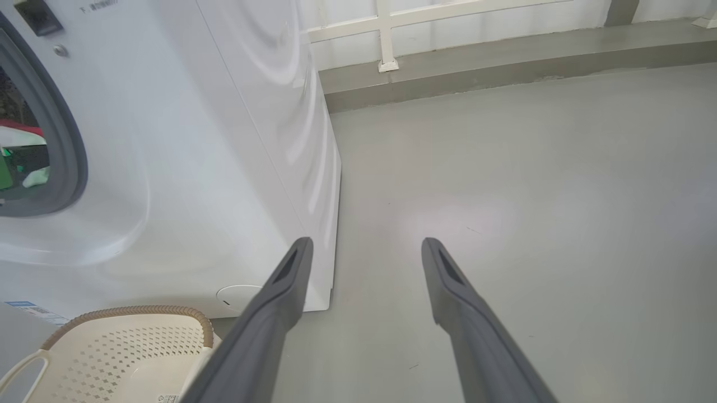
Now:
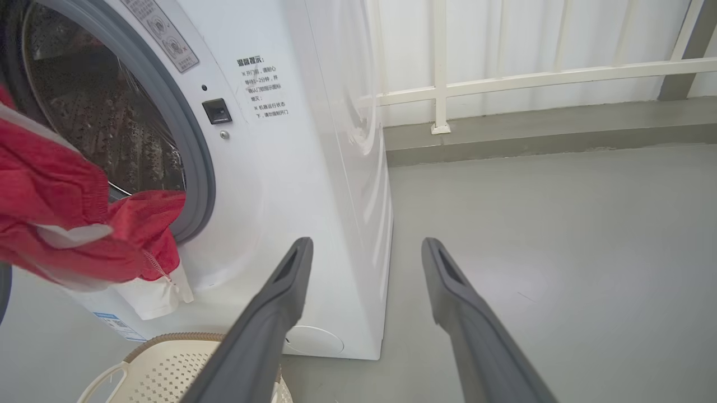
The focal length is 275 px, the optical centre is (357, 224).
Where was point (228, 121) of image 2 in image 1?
[58, 29]
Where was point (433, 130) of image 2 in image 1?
[380, 67]
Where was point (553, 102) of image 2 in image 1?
[503, 32]
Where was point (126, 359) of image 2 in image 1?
[44, 346]
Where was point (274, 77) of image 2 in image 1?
out of view
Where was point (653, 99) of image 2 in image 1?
[600, 26]
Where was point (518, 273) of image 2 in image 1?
[467, 209]
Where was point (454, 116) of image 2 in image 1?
[403, 52]
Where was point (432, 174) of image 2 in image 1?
[382, 117]
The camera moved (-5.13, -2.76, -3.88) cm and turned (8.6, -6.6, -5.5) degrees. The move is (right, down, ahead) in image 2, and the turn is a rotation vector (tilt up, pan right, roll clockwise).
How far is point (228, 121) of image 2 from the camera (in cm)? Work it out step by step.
In image 1: (58, 29)
Lens distortion: too large to triangulate
Depth ≈ 25.3 cm
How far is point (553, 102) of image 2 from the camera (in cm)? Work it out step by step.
In image 1: (503, 32)
Lens distortion: small
Without the rotation = (503, 32) rotated by (-8.6, 6.6, 5.5) degrees = (547, 93)
Disparity in y = 93 − 102 = -9 px, too small to triangulate
Depth ≈ 110.1 cm
